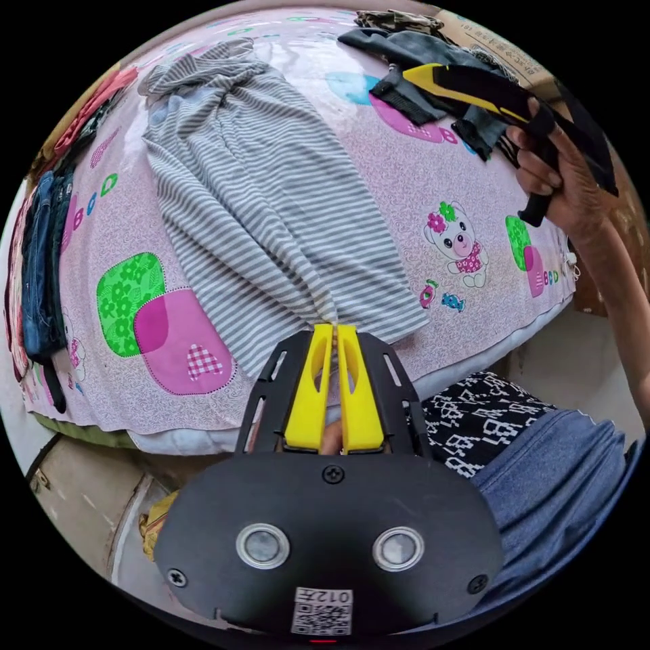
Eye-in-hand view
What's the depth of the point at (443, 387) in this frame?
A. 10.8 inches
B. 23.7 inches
A
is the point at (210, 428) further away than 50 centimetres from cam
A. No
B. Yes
A
